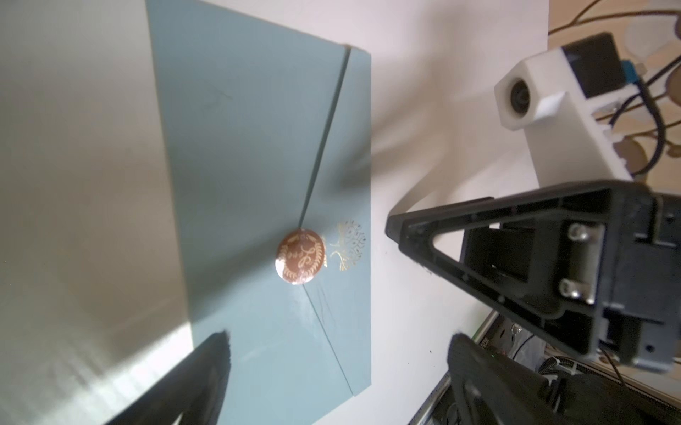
1. Which is closer to where the photo was taken from, the spot at pixel (126, 190) or the spot at pixel (229, 244)?
the spot at pixel (126, 190)
2. Which is closer to where the photo was taken from, the spot at pixel (280, 151) or the spot at pixel (57, 103)?
the spot at pixel (57, 103)
3. Which is closer to where the photo was taken from, the spot at pixel (610, 47) or the spot at pixel (591, 22)?
the spot at pixel (610, 47)
4. Let me know the depth of the spot at pixel (150, 85). Round it.
9 centimetres
5. Judging from the image, how far is the spot at pixel (150, 85) from the spot at pixel (280, 151)? Round it.
5 centimetres
